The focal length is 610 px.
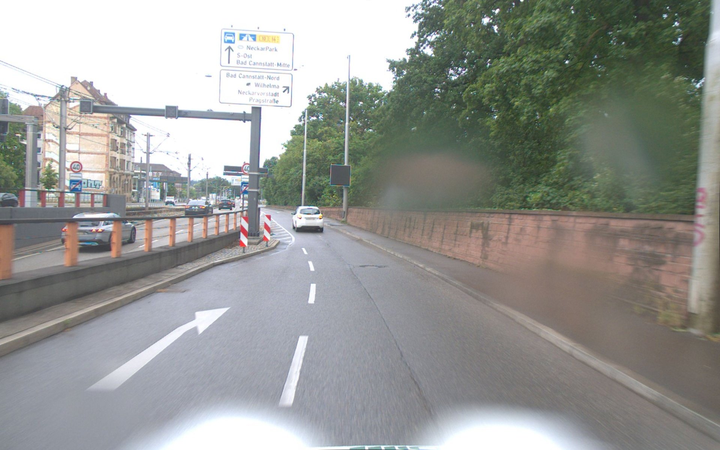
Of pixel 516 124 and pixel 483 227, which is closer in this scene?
pixel 483 227

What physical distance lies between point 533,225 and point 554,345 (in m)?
7.21

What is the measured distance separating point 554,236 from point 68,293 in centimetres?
972

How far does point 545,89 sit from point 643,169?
199 inches

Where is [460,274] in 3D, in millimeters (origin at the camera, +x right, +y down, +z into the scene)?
(2650, 1405, 16909)

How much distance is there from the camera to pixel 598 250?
1146 cm

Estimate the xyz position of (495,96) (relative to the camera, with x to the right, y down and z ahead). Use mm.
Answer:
(3932, -3602, 18345)

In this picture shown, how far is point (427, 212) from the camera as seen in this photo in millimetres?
25093

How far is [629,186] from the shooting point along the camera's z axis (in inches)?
499

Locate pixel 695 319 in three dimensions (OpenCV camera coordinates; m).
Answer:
(4.47, 1.27, 8.22)

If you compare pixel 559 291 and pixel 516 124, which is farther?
pixel 516 124

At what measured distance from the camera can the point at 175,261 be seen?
15362 mm

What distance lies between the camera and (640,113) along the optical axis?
14912 millimetres

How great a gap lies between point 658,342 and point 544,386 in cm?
299

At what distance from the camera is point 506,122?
64.9 feet

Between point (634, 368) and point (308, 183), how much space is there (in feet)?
227

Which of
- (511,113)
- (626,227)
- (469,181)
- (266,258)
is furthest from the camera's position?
(469,181)

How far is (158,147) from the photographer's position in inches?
2472

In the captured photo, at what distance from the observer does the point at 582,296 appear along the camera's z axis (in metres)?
11.9

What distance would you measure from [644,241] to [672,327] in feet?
5.38

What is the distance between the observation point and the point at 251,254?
21.6 metres

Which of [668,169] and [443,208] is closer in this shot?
[668,169]

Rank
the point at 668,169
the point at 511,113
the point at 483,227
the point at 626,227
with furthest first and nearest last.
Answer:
1. the point at 511,113
2. the point at 483,227
3. the point at 668,169
4. the point at 626,227
